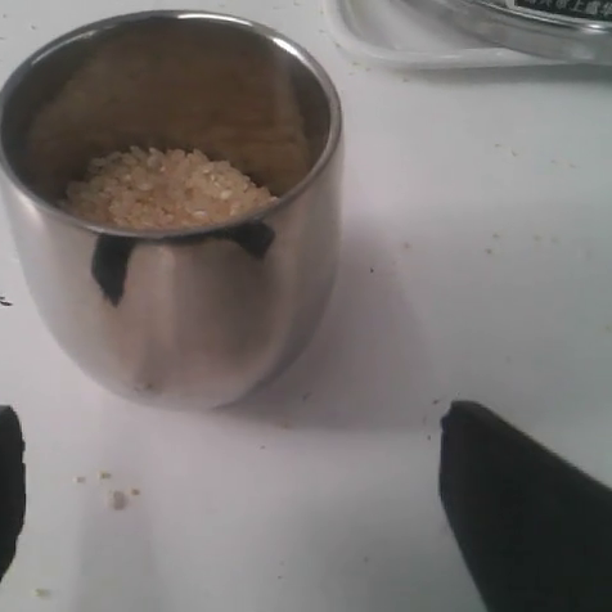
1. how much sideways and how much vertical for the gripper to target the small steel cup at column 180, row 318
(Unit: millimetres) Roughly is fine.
Move 10 mm left and 24 mm up to align with the small steel cup at column 180, row 318.
